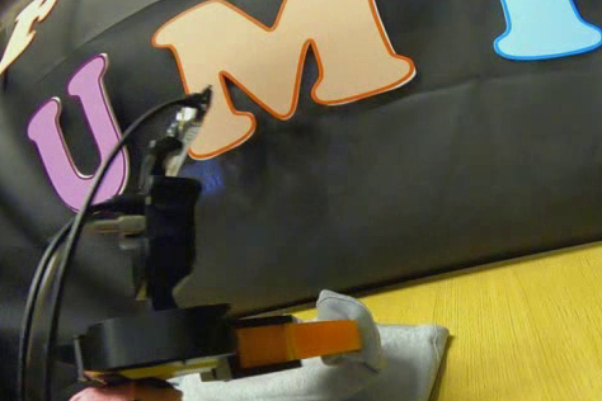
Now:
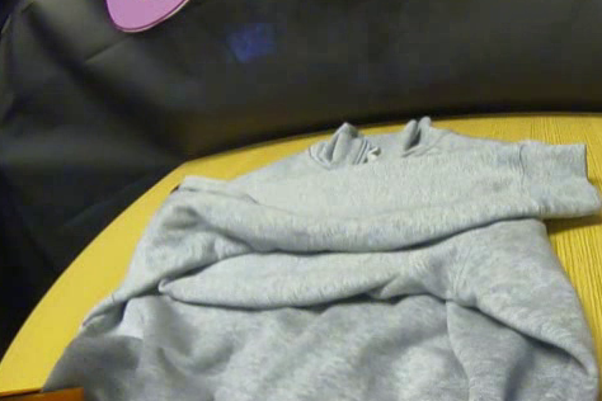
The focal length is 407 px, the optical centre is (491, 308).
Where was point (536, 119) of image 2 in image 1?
[439, 283]
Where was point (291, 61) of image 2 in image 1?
[227, 254]
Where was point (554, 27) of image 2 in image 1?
[434, 193]
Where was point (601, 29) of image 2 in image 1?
[475, 184]
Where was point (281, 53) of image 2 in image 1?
[217, 248]
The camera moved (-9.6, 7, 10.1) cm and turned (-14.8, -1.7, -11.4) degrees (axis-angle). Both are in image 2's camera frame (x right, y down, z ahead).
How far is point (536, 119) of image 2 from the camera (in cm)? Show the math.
In image 1: (439, 283)
Lens distortion: too large to triangulate
Depth: about 48.4 cm
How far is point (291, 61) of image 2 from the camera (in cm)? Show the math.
In image 1: (227, 254)
Lens distortion: too large to triangulate
Depth: about 42.1 cm
